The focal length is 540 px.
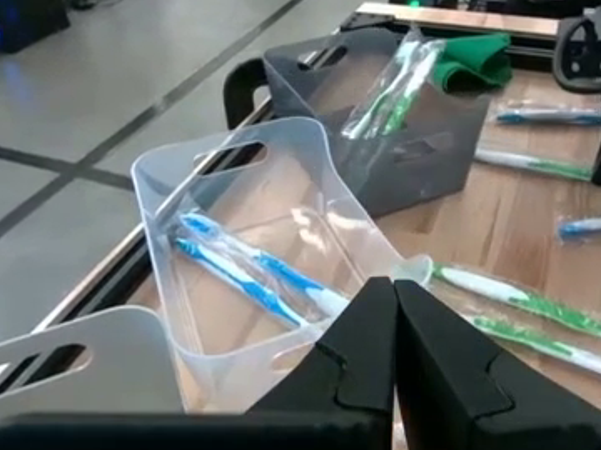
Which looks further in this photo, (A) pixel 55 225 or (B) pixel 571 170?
(A) pixel 55 225

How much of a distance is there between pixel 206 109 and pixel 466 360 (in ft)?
8.111

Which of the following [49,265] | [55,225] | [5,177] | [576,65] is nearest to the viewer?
[576,65]

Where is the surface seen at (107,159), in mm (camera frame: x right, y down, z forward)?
(-748, -259, 2173)

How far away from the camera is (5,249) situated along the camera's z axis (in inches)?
70.41

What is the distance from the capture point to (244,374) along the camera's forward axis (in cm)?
26.8

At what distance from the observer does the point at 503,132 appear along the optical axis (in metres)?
0.526

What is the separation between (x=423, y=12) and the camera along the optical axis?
78.0cm

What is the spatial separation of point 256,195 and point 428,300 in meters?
0.356

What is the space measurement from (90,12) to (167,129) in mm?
1756

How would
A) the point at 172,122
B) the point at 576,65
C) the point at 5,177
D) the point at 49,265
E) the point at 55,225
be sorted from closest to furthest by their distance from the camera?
the point at 576,65 < the point at 49,265 < the point at 55,225 < the point at 5,177 < the point at 172,122

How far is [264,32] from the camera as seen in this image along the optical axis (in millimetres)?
3104

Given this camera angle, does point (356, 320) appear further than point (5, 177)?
No

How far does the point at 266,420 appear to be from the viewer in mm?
36

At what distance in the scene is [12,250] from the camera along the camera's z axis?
1778 mm

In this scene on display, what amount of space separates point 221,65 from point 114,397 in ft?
8.786

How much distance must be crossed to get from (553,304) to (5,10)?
11.234 ft

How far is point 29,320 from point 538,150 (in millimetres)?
1457

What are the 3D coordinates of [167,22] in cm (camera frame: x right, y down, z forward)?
(-80.2, -123.8, 334.8)

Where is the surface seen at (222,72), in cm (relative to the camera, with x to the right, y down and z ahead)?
(-38.1, -76.1, 272.0)

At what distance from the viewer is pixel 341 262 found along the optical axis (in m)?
0.401

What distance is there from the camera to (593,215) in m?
0.419

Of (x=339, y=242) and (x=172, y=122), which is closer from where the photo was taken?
(x=339, y=242)
